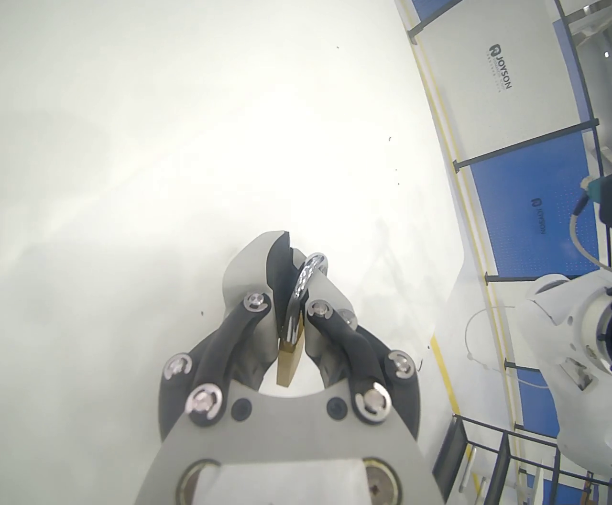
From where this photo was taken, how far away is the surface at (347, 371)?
Looking through the camera, the surface at (347, 371) is about 7.1 cm away.

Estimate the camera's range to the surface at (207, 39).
From where the picture was taken, the surface at (207, 39) is about 15.6 cm away.

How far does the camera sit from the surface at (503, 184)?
The camera sees the surface at (503, 184) at a depth of 222.6 cm.

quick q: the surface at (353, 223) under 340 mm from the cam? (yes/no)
Yes.

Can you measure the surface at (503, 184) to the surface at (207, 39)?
Measured in 3D, the distance from the surface at (503, 184) to the surface at (207, 39) is 305.7 cm.

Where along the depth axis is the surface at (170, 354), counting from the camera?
The distance from the camera to the surface at (170, 354) is 12.8 cm.

